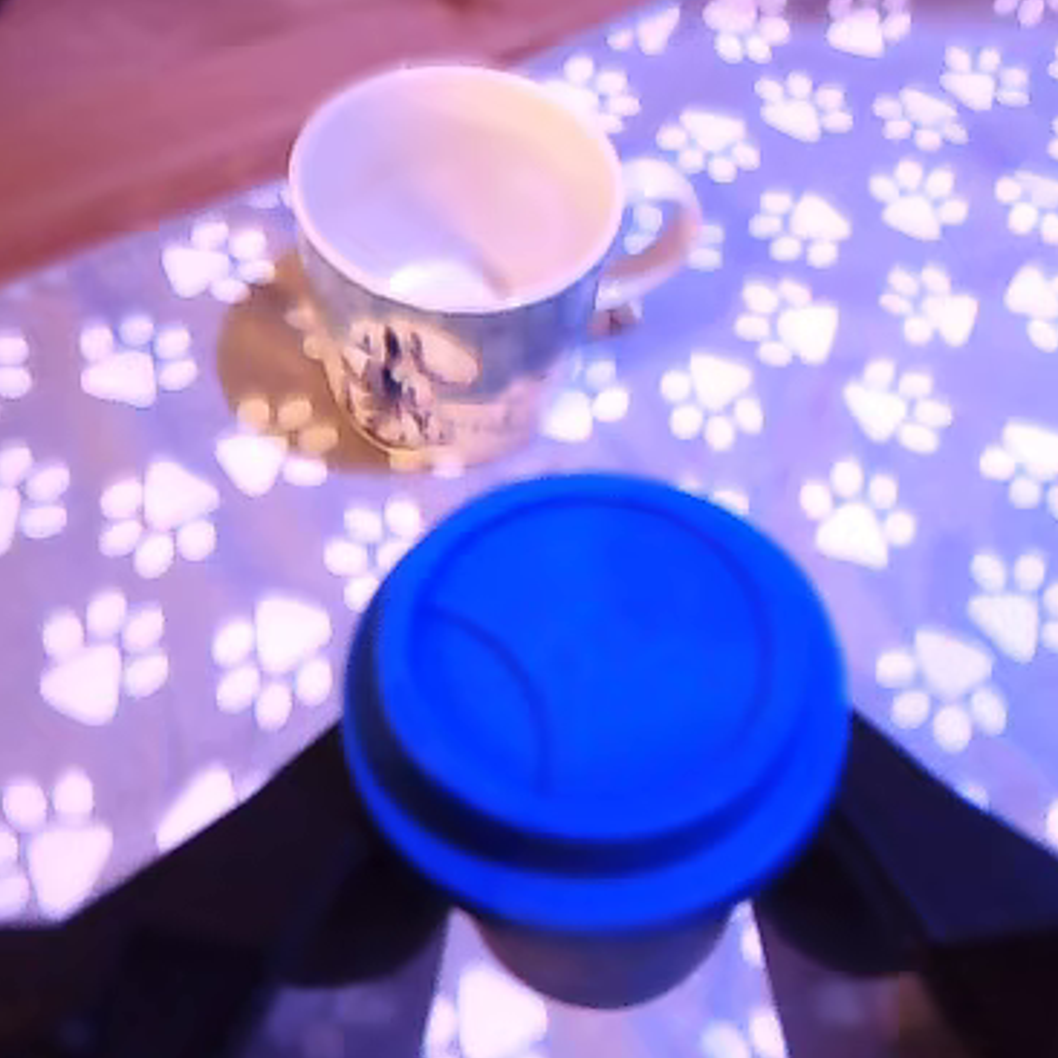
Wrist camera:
**Question:** Pulled directly away from the camera, would the mug at 461,198 lead the way ahead of the coffee cup at 596,703?
**Answer:** yes

**Question:** Which word should go in the gap of 'in real life, the coffee cup at 596,703 is ___ than the mug at 461,198', smaller or bigger?
**Answer:** smaller

**Question:** Which would a tape measure from the camera show a bigger reading for, the coffee cup at 596,703 or the mug at 461,198?
**Answer:** the mug

**Question:** Is it false that the coffee cup at 596,703 is bigger than the mug at 461,198 in real life?
**Answer:** yes

**Question:** Rotate this image 180 degrees: would the coffee cup at 596,703 then appear lower than the mug at 461,198?
**Answer:** no

